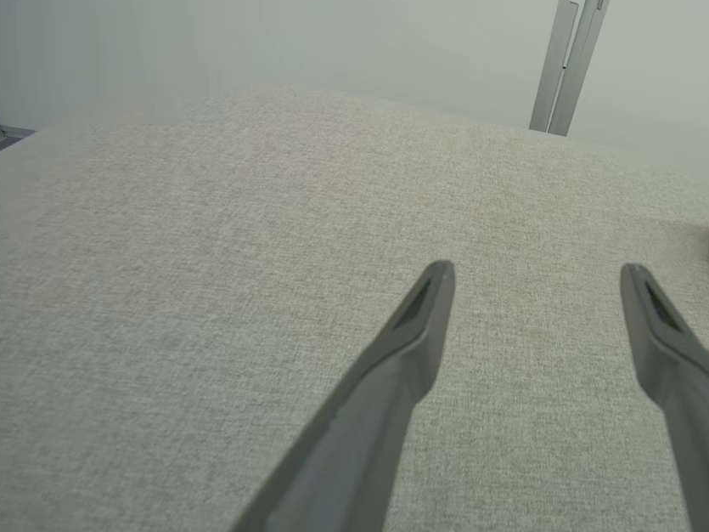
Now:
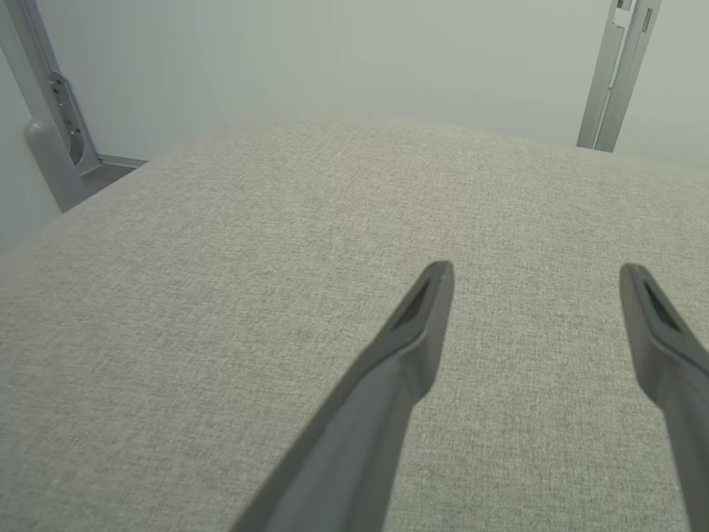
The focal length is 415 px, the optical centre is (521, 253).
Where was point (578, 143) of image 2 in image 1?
[531, 125]
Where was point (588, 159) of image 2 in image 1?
[530, 141]
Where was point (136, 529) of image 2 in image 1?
out of view
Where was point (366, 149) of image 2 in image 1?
[279, 125]
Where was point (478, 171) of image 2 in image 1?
[405, 152]
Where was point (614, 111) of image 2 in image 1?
[567, 92]
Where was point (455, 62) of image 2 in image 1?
[399, 33]
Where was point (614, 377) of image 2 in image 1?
[530, 384]
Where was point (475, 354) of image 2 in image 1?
hidden
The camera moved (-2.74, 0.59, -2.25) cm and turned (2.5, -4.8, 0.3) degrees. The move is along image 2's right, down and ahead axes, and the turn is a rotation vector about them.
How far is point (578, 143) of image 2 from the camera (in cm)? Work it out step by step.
Same point in image 1: (531, 125)
Lens distortion: small
Without the rotation = (531, 125) rotated by (-2.5, 4.8, -0.3) degrees = (565, 144)
Disparity in x = 565 - 578 = -13 px
Pixels from centre = 565 - 521 = 44 px
Depth = (focal length × move right - pixels from centre × move ahead) / disparity = (415 × (-2.74) - 44 × (-2.25)) / (-13) = (-1137.1 - (-99)) / (-13) = -1038.1 / (-13) = 79.9 cm
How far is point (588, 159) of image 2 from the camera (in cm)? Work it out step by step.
Same point in image 1: (530, 141)
Lens distortion: small
Without the rotation = (530, 141) rotated by (-2.5, 4.8, -0.3) degrees = (564, 160)
Disparity in x = 564 - 588 = -24 px
Pixels from centre = 564 - 521 = 43 px
Depth = (focal length × move right - pixels from centre × move ahead) / disparity = (415 × (-2.74) - 43 × (-2.25)) / (-24) = (-1137.1 - (-96.75)) / (-24) = -1040.35 / (-24) = 43.3 cm
